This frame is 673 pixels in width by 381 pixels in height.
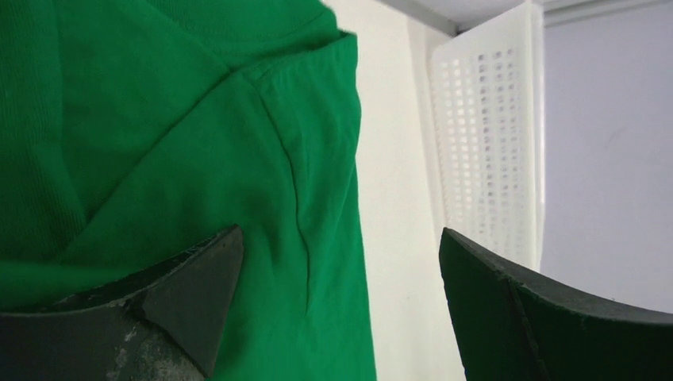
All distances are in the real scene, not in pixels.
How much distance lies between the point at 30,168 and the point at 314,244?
0.427 ft

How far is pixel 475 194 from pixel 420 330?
16.9 centimetres

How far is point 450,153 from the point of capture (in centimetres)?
40.8

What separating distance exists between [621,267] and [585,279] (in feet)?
0.18

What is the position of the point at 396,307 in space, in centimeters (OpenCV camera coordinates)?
(4.7, 10.0, 30.1)

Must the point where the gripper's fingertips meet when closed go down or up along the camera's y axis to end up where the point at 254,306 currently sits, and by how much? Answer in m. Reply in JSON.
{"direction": "down", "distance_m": 0.036}

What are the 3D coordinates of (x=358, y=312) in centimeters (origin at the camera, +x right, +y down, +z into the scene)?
(1.1, 8.4, 24.3)

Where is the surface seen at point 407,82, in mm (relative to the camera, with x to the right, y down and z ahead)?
(59, -102, 311)

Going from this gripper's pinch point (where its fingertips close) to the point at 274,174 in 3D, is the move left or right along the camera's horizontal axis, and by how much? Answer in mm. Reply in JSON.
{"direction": "left", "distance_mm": 32}

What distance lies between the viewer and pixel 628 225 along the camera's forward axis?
52.9 cm

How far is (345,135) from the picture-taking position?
0.714ft

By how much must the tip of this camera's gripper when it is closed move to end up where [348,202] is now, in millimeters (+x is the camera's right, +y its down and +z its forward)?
(5, -11, 80)

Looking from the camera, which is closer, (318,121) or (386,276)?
(318,121)

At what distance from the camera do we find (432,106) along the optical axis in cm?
36.9

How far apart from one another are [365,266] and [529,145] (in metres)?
0.22

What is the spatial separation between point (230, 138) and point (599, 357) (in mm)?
140

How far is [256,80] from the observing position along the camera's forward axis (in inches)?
6.24

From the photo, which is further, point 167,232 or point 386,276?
point 386,276

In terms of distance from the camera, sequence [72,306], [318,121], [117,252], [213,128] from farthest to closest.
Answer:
[318,121] → [213,128] → [117,252] → [72,306]

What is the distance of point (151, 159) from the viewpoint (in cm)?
12.1

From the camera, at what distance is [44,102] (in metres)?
0.10

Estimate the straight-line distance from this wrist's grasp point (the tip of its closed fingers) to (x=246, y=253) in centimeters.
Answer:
4.4

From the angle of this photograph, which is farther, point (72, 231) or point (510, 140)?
point (510, 140)

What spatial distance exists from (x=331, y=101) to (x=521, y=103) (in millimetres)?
224

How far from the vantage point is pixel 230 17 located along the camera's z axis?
0.15m

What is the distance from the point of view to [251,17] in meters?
0.16

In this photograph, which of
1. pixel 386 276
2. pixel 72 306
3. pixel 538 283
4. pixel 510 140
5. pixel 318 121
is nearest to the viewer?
pixel 72 306
